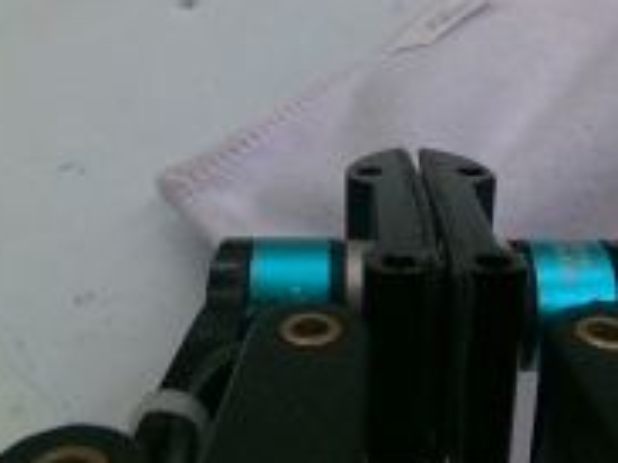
The camera is separated from point (106, 153) by 7.1 inches.
Point (204, 248) sits 6.6 inches from the camera.
Between point (173, 69) and point (602, 167), the object deeper in the scene is point (173, 69).
The image puts the small white label @ (444, 18) at a depth of 7.3 inches.
The segment joining the small white label @ (444, 18) and point (173, 69) has a length of 2.8 inches.
Looking through the camera, point (572, 147) is about 6.4 inches away.
Between point (440, 15) and point (106, 153), the distance is 3.6 inches.
